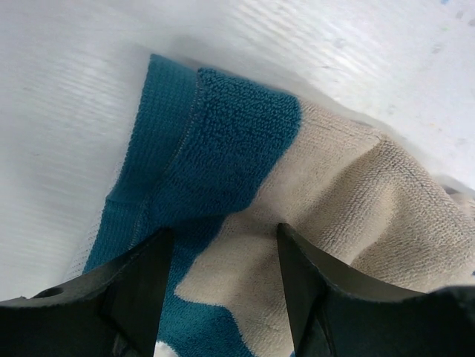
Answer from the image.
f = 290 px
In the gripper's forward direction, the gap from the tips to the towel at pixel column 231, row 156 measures 8 mm.
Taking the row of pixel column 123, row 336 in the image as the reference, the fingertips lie above it.
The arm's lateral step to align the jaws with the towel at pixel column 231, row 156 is 4 mm to the right.
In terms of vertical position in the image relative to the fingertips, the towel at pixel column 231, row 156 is further up.
